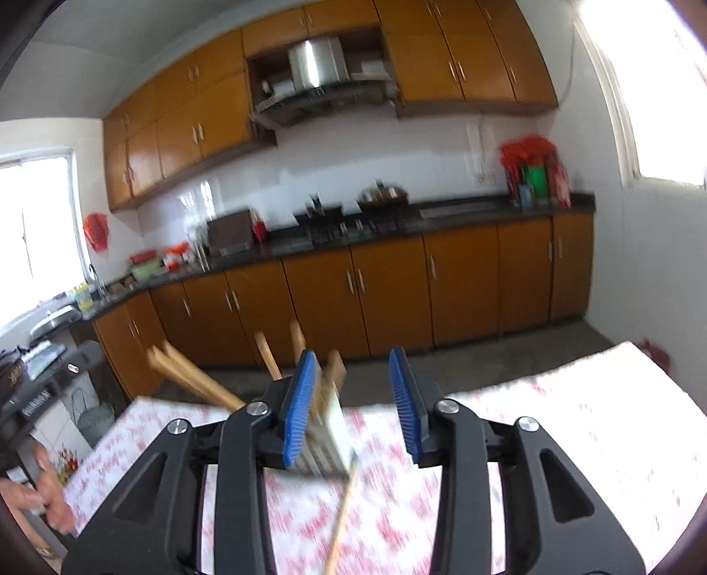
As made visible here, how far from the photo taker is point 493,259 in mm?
1331

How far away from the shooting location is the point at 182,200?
196.4cm

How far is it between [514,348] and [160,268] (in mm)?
2788

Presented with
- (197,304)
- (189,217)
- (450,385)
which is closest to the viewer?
(450,385)

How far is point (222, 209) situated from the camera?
1957 millimetres

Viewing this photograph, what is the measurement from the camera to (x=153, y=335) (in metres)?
1.585

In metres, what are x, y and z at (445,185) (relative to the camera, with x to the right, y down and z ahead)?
(0.652, -0.720, 1.753)

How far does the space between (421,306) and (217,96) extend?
6.159 feet

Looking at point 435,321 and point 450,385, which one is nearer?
point 450,385

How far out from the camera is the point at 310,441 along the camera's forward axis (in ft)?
0.930

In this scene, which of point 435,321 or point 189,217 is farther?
point 189,217

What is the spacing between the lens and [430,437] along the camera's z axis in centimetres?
6.9

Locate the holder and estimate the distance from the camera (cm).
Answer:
(329, 442), 28.0 cm

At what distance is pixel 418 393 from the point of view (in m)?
0.084

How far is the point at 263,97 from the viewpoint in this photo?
4.939ft

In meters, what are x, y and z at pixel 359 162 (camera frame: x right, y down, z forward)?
(0.045, -0.868, 1.763)

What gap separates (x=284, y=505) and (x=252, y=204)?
200.6 cm

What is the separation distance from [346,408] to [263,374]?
0.693 metres
